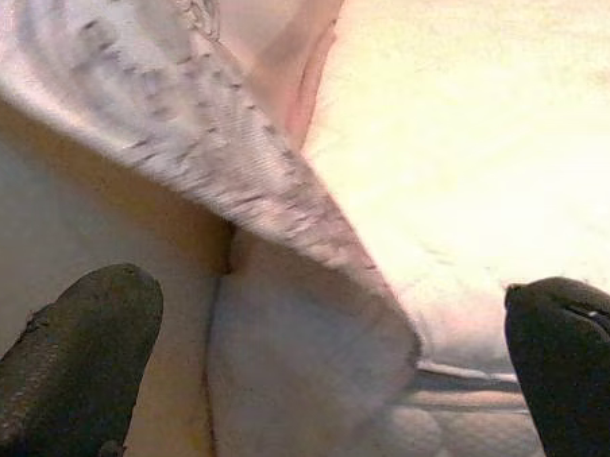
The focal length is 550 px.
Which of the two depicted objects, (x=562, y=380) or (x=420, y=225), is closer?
(x=562, y=380)

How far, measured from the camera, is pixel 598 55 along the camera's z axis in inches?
25.43

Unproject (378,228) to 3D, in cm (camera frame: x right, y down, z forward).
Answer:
(6.1, 0.1, 46.1)

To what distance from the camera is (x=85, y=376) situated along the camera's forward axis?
0.229 ft

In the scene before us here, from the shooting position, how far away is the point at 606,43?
0.67 m

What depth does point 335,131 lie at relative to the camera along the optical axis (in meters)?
0.62

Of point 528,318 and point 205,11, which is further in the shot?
point 205,11

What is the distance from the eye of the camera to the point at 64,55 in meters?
0.22

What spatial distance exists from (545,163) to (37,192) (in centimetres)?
40.5

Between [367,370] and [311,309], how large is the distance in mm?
60

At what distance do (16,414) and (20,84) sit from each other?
7.31 inches

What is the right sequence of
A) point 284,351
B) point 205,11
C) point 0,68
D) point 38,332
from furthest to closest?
1. point 205,11
2. point 284,351
3. point 0,68
4. point 38,332

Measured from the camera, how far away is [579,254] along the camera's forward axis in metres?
0.41

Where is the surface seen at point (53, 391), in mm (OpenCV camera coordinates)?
(-30, 19, 64)

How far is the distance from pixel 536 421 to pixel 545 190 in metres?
0.41

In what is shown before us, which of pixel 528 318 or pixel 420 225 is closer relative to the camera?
pixel 528 318

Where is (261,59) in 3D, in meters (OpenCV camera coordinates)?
(-0.050, -0.191, 0.642)

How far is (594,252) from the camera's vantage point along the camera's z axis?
0.41m

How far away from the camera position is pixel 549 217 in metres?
0.43

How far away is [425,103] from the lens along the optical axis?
630 mm

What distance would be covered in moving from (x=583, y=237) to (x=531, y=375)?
368mm

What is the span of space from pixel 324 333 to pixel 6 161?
0.21m

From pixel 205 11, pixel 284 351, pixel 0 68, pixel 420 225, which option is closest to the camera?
pixel 0 68
